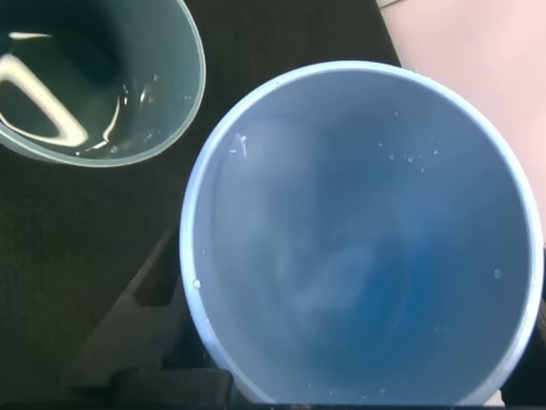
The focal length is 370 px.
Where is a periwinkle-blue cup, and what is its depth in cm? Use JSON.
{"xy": [361, 232], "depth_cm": 12.4}
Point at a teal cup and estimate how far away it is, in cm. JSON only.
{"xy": [69, 74], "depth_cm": 18.4}
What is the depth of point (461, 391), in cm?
7.5
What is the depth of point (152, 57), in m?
0.155
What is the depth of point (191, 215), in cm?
7.1
